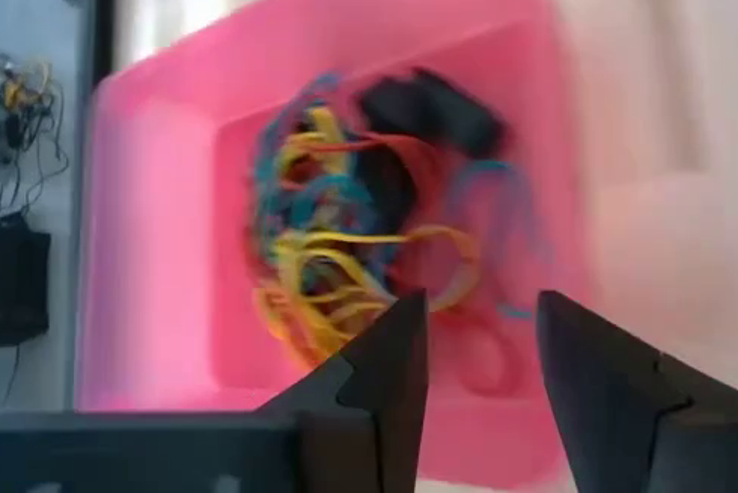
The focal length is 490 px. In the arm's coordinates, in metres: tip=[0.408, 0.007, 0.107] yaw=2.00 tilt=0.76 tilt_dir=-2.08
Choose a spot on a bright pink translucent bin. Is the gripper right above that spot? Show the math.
Bright pink translucent bin: pixel (443, 9)
Spot straight below the gripper: (586, 325)
Offset right in the image ≈ -0.045 m
Offset up in the image ≈ 0.136 m
Image right, in the arm's axes = (cos(yaw), sin(yaw)) = (cos(2.00), sin(2.00)) = (-0.416, 0.909)
Image up, in the arm's axes = (-sin(yaw), cos(yaw)) = (-0.909, -0.416)
Move = offset right · image right + offset up · image up = -0.045 · (-0.416, 0.909) + 0.136 · (-0.909, -0.416) = (-0.105, -0.097) m
New position = tip + move = (0.408, 0.007) + (-0.105, -0.097) = (0.303, -0.090) m
Length of the move = √((-0.105)² + (-0.097)²) = 0.143 m
Lined up (within 0.02 m)? 0.143 ≥ 0.02, so no
